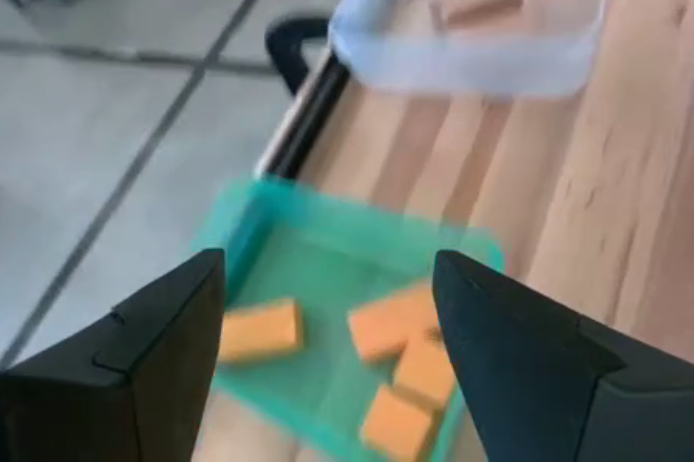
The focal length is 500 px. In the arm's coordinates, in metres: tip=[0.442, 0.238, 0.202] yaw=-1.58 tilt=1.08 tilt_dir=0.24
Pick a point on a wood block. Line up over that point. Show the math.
Wood block: at (263, 328)
Going straight down, the gripper lands at: (480, 454)
Gap right in the picture ≈ -0.117 m
Gap up in the picture ≈ 0.081 m
Picture right, in the arm's axes = (cos(yaw), sin(yaw)) = (cos(-1.58), sin(-1.58)) = (-0.009, -1.000)
Picture up, in the arm's axes = (-sin(yaw), cos(yaw)) = (1.000, -0.009)
Move = gap right · picture right + gap up · picture up = -0.117 · (-0.009, -1.000) + 0.081 · (1.000, -0.009) = (0.082, 0.116) m
Goal = tip + move = (0.442, 0.238) + (0.082, 0.116) = (0.524, 0.354) m
Distance to move = √(0.082² + 0.116²) = 0.142 m
Already lined up (within 0.02 m)? 0.142 ≥ 0.02, so no
